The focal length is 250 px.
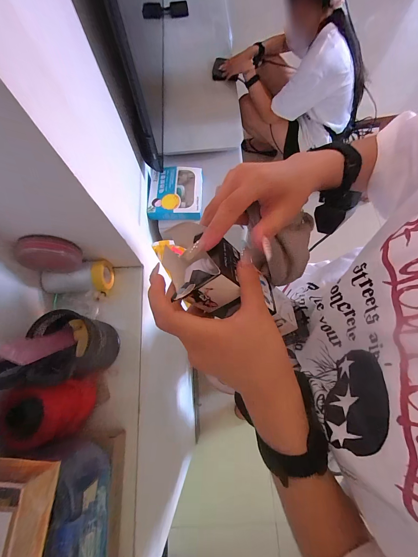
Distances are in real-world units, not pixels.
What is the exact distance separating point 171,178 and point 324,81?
77.2 centimetres

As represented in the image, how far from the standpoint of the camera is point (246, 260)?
0.21m

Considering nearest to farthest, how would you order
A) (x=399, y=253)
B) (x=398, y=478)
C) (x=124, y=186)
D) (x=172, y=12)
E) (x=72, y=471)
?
(x=398, y=478), (x=399, y=253), (x=72, y=471), (x=124, y=186), (x=172, y=12)

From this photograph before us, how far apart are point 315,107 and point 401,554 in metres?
1.43

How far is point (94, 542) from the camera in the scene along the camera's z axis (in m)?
0.24

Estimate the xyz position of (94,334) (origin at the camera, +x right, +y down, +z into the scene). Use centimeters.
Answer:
(-15.4, 7.5, 33.4)

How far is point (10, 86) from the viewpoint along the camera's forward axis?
676 mm

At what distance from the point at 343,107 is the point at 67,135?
1.21m

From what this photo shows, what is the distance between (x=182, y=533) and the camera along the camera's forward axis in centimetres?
103.9

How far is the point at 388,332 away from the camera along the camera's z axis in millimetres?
190

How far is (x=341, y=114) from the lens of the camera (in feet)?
3.99

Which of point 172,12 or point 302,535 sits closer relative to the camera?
point 302,535

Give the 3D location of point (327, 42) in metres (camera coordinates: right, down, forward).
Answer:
(0.456, -0.907, 0.965)

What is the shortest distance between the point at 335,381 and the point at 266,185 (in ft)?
0.70

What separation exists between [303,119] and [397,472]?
1429 millimetres

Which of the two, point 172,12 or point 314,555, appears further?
point 172,12

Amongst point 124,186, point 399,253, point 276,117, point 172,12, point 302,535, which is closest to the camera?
point 399,253

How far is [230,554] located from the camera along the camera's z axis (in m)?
1.05

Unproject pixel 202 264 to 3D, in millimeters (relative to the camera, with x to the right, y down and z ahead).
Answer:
(-5, -12, 210)

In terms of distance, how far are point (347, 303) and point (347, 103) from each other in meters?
1.36

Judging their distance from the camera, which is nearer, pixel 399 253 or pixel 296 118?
pixel 399 253

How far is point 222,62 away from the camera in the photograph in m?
1.20

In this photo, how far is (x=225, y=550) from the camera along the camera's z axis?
3.465 ft
